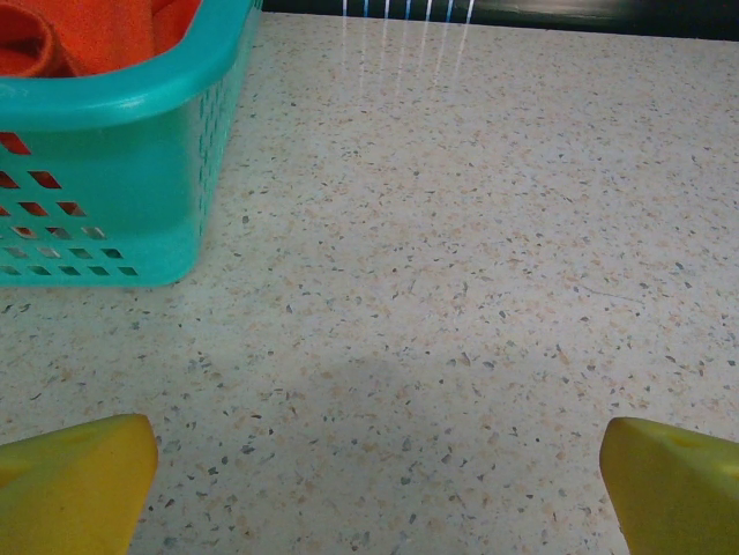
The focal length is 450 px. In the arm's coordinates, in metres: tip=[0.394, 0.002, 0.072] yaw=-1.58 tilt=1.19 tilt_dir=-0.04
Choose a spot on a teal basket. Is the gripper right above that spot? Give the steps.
Teal basket: at (128, 97)
Going straight down, the gripper lands at: (358, 515)
Gap right in the image ≈ -0.053 m
Gap up in the image ≈ 0.049 m
Image right, in the arm's axes = (cos(yaw), sin(yaw)) = (cos(-1.58), sin(-1.58)) = (-0.009, -1.000)
Image up, in the arm's axes = (-sin(yaw), cos(yaw)) = (1.000, -0.009)
Move = gap right × image right + gap up × image up = -0.053 × (-0.009, -1.000) + 0.049 × (1.000, -0.009) = (0.049, 0.053) m
New position = tip + move = (0.394, 0.002) + (0.049, 0.053) = (0.443, 0.055) m
Length of the move = √(0.049² + 0.053²) = 0.072 m
Lined up (within 0.02 m)? 0.072 ≥ 0.02, so no
